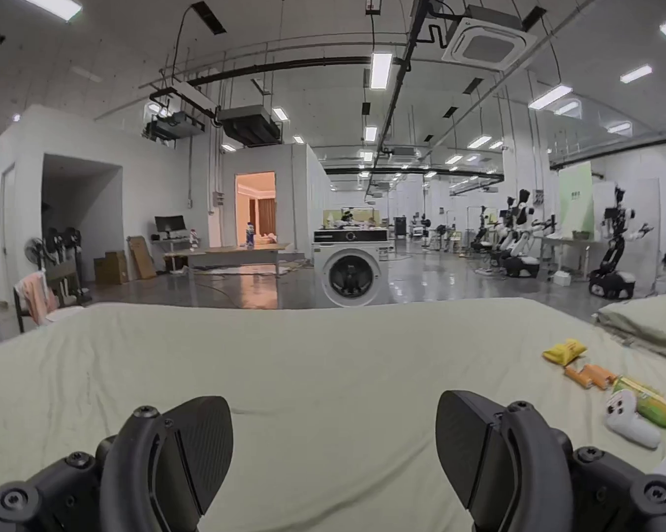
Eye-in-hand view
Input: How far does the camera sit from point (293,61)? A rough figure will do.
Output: 398 cm or so.
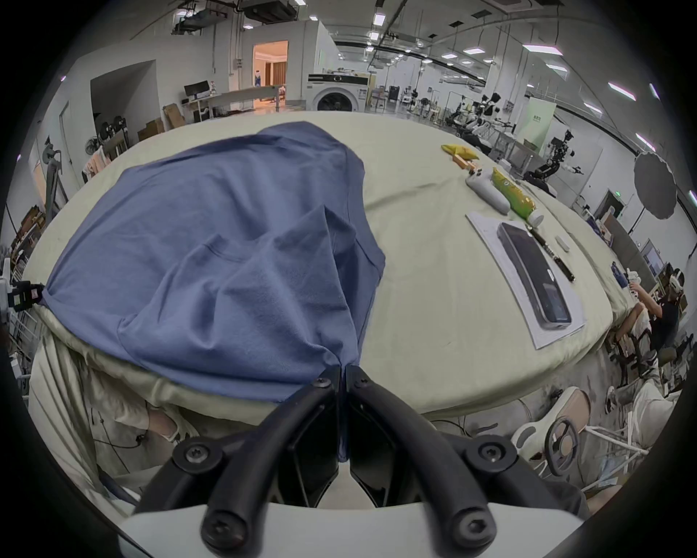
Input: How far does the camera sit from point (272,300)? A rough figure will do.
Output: 18 cm or so.
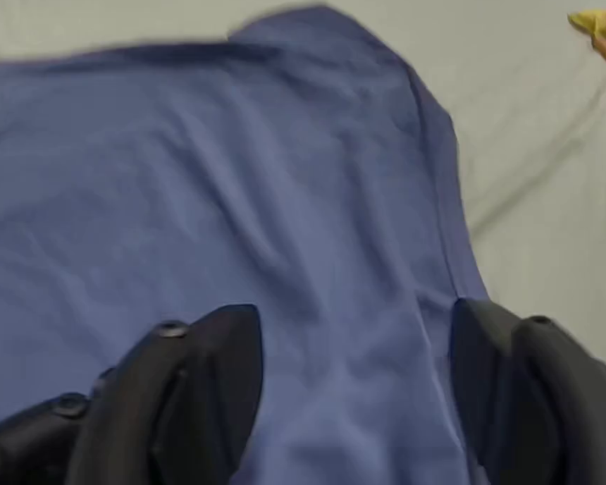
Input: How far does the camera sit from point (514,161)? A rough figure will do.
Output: 31 cm or so.
